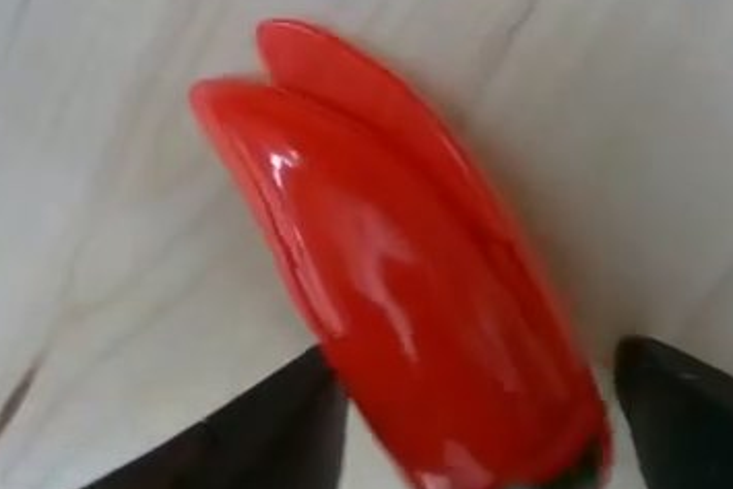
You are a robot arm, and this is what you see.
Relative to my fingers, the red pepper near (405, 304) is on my left.
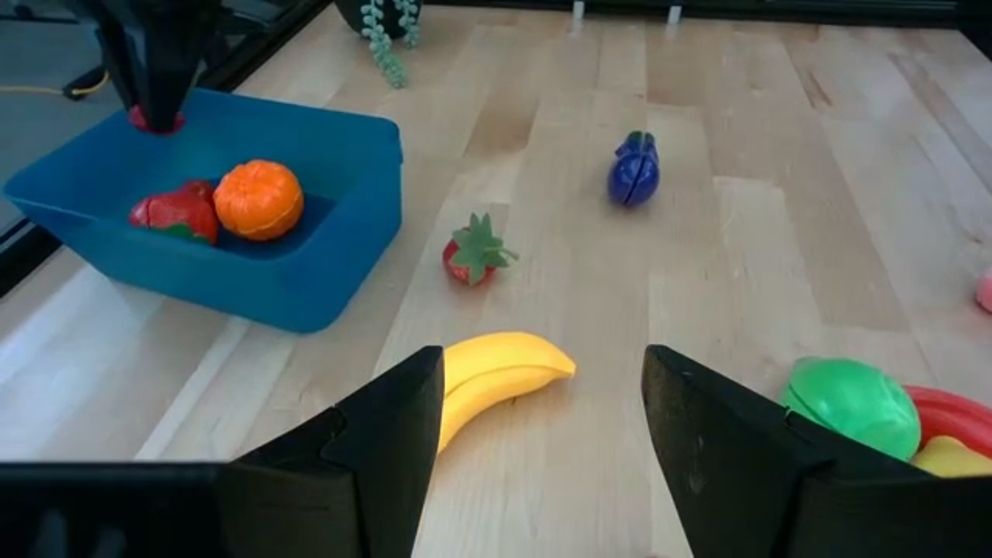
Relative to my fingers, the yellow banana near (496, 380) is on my left.
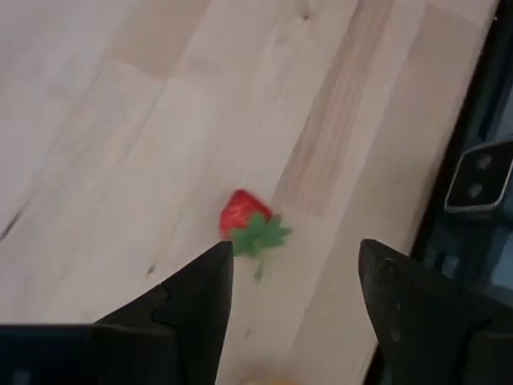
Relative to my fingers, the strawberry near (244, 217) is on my left.
